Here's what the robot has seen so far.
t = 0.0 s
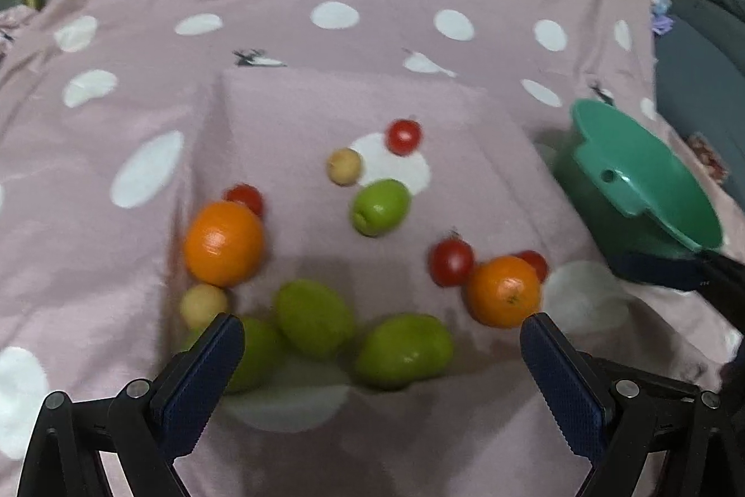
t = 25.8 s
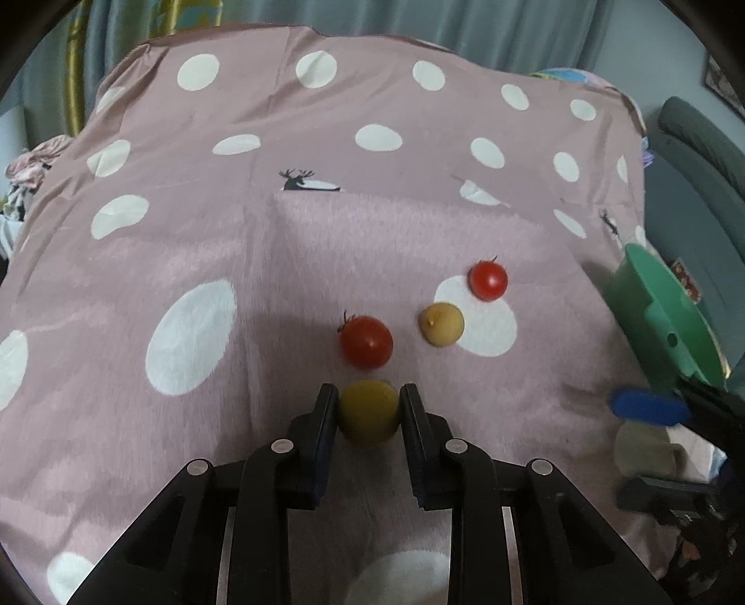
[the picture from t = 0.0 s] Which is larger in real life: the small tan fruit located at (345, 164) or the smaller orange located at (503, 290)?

the smaller orange

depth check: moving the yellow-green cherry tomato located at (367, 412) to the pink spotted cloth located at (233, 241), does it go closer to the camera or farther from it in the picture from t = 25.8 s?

farther

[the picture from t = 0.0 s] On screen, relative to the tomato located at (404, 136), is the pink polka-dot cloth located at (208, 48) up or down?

up

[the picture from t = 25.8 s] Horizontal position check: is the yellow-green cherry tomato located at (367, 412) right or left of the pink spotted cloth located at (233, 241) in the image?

right

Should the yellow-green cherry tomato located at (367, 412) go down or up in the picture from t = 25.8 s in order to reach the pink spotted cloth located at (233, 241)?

up

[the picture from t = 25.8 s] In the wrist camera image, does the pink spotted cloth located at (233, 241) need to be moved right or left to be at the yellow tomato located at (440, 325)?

right

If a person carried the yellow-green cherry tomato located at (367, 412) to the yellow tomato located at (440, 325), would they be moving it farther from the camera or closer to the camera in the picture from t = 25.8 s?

farther

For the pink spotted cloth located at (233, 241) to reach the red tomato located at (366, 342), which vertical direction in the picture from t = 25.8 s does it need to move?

down

